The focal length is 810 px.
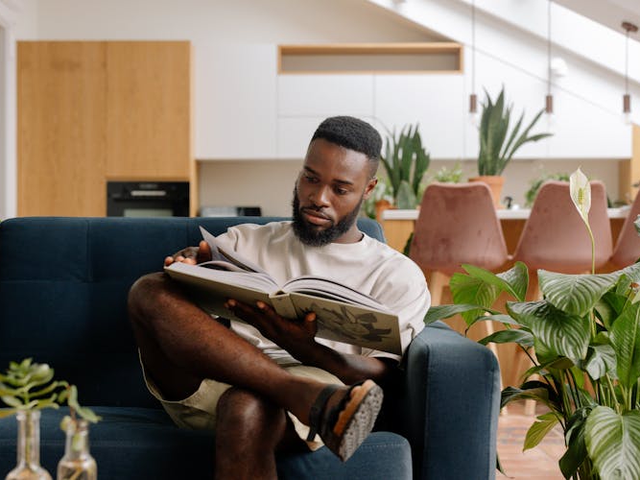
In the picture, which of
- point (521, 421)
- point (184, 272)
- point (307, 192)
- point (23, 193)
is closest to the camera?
point (184, 272)

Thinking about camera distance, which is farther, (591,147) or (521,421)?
(591,147)

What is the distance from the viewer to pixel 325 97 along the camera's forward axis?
254 inches

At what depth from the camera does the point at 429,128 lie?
21.0 feet

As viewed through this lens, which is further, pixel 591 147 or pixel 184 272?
pixel 591 147

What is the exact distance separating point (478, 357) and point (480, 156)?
9.51ft

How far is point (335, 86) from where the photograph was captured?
644cm

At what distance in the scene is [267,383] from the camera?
1415 mm

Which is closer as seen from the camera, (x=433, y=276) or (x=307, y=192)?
(x=307, y=192)

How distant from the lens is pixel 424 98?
6420mm

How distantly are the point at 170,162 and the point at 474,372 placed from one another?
4.99 m

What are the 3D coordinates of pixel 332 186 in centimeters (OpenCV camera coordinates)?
(3, -12, 185)

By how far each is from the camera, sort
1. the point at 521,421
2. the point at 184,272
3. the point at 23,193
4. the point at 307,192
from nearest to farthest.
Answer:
1. the point at 184,272
2. the point at 307,192
3. the point at 521,421
4. the point at 23,193

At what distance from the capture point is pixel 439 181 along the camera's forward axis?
4.24m

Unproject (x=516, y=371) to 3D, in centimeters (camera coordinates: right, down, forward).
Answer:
(92, 61, 383)

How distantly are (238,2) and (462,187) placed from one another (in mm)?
3710

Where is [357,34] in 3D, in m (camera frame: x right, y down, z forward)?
(0.31, -1.69, 6.70)

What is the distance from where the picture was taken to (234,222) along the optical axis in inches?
84.8

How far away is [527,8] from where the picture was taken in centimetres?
631

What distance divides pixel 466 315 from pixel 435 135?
455 cm

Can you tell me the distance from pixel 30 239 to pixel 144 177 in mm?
4222

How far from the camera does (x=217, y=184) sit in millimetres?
6776

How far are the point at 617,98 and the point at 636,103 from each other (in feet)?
0.50
